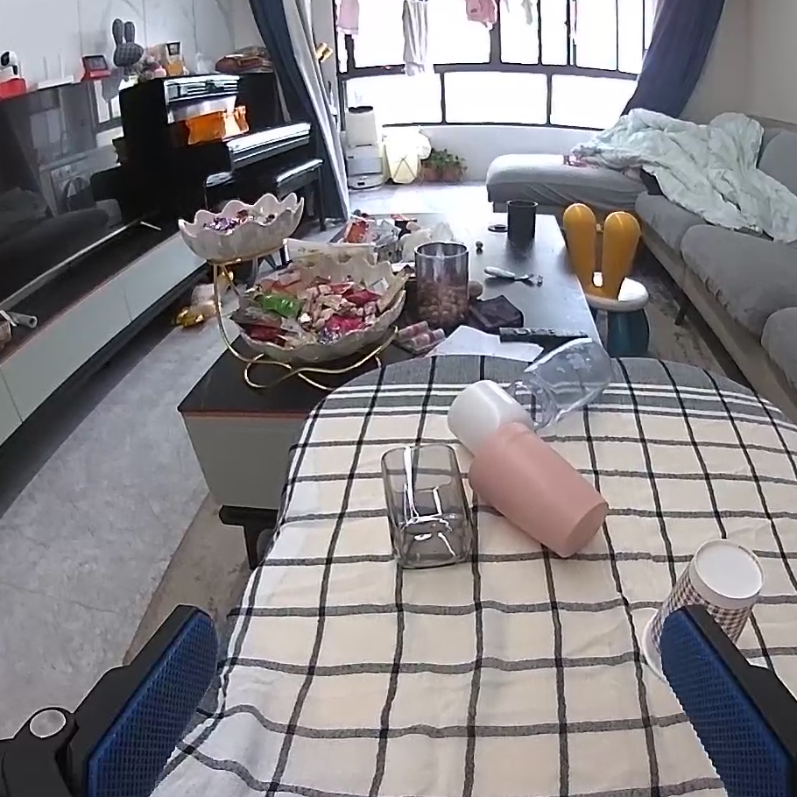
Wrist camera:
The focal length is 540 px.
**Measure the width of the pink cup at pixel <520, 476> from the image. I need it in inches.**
2.6 inches.

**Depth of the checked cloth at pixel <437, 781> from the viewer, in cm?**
29.1 centimeters.

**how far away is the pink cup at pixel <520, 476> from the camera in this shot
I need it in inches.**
16.9 inches.

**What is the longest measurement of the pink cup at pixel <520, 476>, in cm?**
11.8 centimeters.

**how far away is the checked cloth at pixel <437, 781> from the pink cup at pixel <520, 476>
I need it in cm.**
24.1 centimeters.

